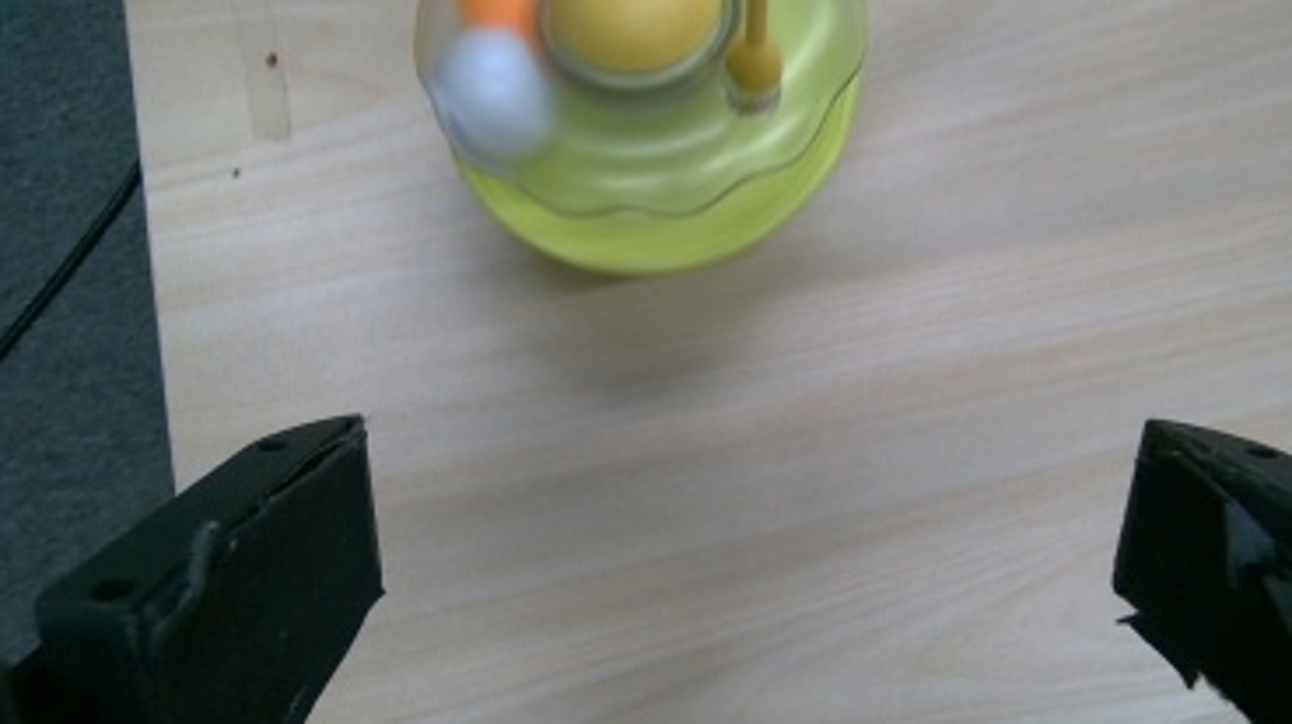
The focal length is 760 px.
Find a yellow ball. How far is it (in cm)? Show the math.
Location: (631, 26)
Opposite edges: (547, 27), (719, 27)
Apparent size = 719 - 547 = 172 px
Actual size ~ 3.1 cm
Depth = focal length * actual size / apparent size = 760 * 3.1 / 172 = 13.7 cm
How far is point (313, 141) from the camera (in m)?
0.19
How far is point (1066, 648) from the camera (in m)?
0.18
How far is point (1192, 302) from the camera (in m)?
0.20
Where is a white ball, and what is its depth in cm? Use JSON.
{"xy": [488, 85], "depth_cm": 14.1}
